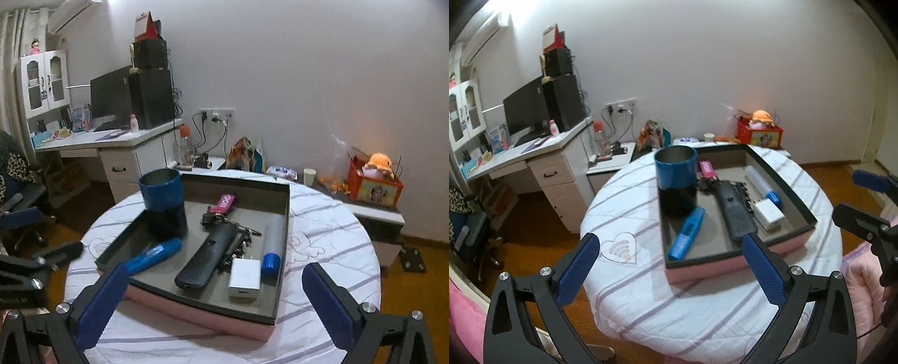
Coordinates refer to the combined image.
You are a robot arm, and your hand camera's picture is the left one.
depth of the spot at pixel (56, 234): 130.4 centimetres
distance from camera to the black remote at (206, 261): 26.6 centimetres
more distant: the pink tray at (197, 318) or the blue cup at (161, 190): The blue cup
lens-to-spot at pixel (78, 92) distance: 158.1 centimetres
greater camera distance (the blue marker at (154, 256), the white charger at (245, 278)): The blue marker
